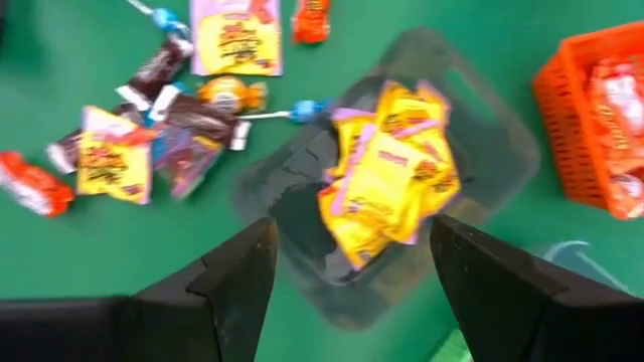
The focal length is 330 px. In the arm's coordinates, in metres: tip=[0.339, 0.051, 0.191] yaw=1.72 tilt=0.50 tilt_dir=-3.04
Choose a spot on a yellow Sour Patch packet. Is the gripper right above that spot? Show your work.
Yellow Sour Patch packet: pixel (115, 166)
Going straight down, the gripper lands at: (328, 228)
Gap right in the image ≈ -0.180 m
Gap up in the image ≈ 0.050 m
Image right, in the arm's axes = (cos(yaw), sin(yaw)) = (cos(1.72), sin(1.72)) = (-0.149, 0.989)
Image up, in the arm's axes = (-sin(yaw), cos(yaw)) = (-0.989, -0.149)
Move = gap right * image right + gap up * image up = -0.180 * (-0.149, 0.989) + 0.050 * (-0.989, -0.149) = (-0.023, -0.185) m
Target = tip + move = (0.339, 0.051) + (-0.023, -0.185) = (0.316, -0.134) m
Distance to move = sqrt((-0.023)^2 + (-0.185)^2) = 0.186 m
Lined up (within 0.02 m)? 0.186 >= 0.02, so no
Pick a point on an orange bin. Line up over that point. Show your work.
Orange bin: pixel (559, 80)
Going straight down, the gripper lands at: (328, 228)
Gap right in the image ≈ 0.199 m
Gap up in the image ≈ 0.126 m
Image right, in the arm's axes = (cos(yaw), sin(yaw)) = (cos(1.72), sin(1.72)) = (-0.149, 0.989)
Image up, in the arm's axes = (-sin(yaw), cos(yaw)) = (-0.989, -0.149)
Move = gap right * image right + gap up * image up = 0.199 * (-0.149, 0.989) + 0.126 * (-0.989, -0.149) = (-0.154, 0.178) m
Target = tip + move = (0.339, 0.051) + (-0.154, 0.178) = (0.185, 0.229) m
Distance to move = sqrt((-0.154)^2 + 0.178^2) = 0.235 m
Lined up before the move (within 0.02 m)? 0.235 >= 0.02, so no
